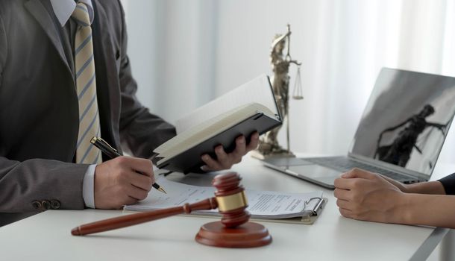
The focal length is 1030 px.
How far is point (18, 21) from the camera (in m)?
1.73
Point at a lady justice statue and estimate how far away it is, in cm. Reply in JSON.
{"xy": [280, 96], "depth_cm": 209.2}
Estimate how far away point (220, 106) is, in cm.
190.6
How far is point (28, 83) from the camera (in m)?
1.76
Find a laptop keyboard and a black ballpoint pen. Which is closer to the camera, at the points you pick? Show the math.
Laptop keyboard: at (352, 164), depth ≈ 200.8 cm
Black ballpoint pen: at (114, 154), depth ≈ 160.8 cm
Comparison: 160.8 < 200.8
Answer: black ballpoint pen
